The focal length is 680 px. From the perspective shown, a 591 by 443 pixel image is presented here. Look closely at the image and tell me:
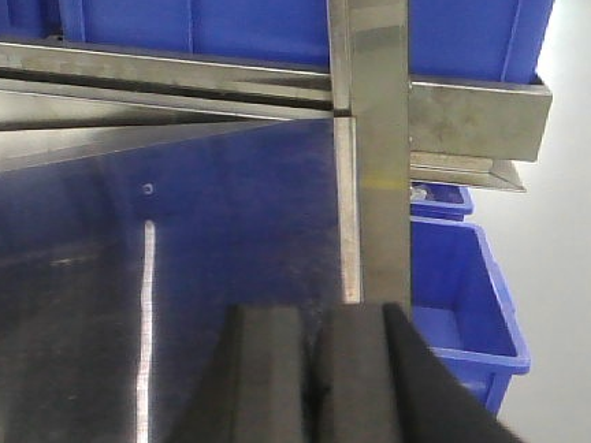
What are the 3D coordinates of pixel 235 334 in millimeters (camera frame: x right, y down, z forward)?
(-9, 17, 107)

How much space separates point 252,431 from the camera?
87 mm

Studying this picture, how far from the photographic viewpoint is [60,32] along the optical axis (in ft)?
2.23

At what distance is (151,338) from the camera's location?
340 mm

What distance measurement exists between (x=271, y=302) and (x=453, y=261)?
3.278ft

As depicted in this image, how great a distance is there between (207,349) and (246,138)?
10.69 inches

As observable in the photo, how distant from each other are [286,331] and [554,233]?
1.68 metres

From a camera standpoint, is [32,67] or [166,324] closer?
[166,324]

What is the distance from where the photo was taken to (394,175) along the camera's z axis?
584mm

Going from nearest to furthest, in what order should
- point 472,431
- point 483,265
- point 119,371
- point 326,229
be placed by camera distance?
point 472,431
point 119,371
point 326,229
point 483,265

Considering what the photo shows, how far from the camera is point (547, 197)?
1.81 metres

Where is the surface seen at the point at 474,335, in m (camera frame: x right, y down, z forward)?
(0.307, 0.196, 1.187)

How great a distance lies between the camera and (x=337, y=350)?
10.4 cm

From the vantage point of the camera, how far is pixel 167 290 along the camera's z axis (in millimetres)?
369

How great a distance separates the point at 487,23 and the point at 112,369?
1.427ft

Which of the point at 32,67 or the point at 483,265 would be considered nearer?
the point at 32,67

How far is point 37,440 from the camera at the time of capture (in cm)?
29.4

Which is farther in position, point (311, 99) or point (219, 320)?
point (311, 99)

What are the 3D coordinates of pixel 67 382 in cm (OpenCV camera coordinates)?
(-10.3, 7.2, 31.9)

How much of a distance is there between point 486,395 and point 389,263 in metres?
0.49

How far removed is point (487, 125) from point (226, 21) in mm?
253

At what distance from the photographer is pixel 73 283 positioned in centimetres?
37.7

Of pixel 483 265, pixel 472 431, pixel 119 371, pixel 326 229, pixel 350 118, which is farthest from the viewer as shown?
pixel 483 265
